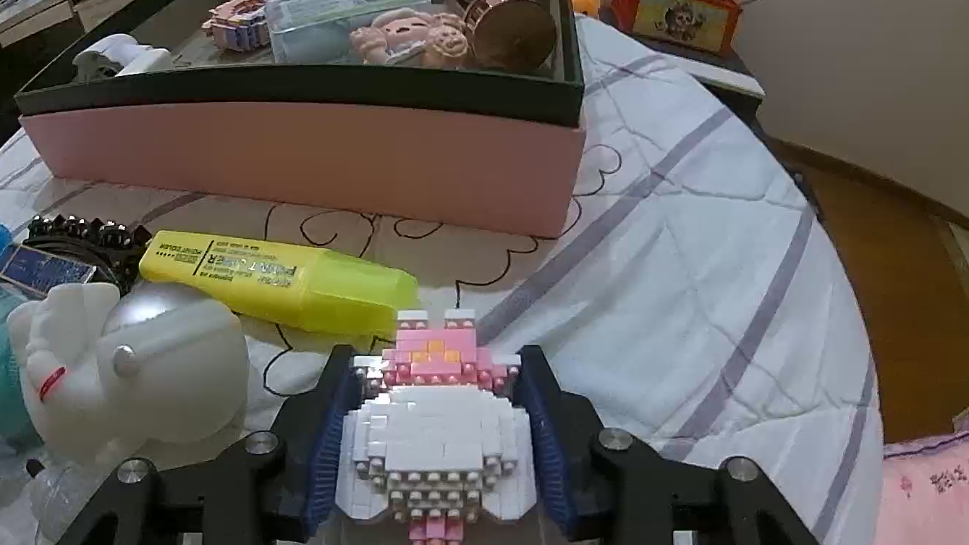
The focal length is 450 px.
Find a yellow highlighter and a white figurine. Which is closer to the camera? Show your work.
Yellow highlighter: at (276, 282), depth ≈ 12.4 cm
White figurine: at (131, 366), depth ≈ 7.8 cm
Compare the depths: 7.8 < 12.4
Closer: white figurine
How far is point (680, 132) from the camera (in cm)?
18.4
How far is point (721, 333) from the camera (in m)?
0.118
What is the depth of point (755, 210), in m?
0.151
